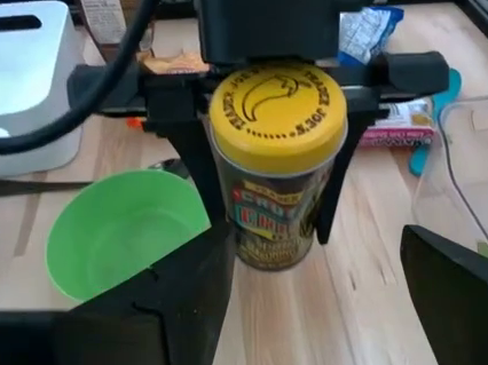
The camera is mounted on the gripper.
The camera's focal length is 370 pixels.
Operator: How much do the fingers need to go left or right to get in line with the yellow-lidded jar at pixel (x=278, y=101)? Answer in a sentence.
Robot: The side offset from the fingertips to the yellow-lidded jar at pixel (x=278, y=101) works out to 1.3 centimetres to the left.
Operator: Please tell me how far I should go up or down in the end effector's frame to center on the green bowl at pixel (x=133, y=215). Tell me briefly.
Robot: Shift 9.7 centimetres down.
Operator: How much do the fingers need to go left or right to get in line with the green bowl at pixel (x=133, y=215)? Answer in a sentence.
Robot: The side offset from the fingertips to the green bowl at pixel (x=133, y=215) works out to 14.9 centimetres to the left.
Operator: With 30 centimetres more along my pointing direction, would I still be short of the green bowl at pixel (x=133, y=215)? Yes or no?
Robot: no
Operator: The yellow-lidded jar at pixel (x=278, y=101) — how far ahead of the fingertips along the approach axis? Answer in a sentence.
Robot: The along-axis distance from the fingertips to the yellow-lidded jar at pixel (x=278, y=101) works out to 3.7 centimetres.
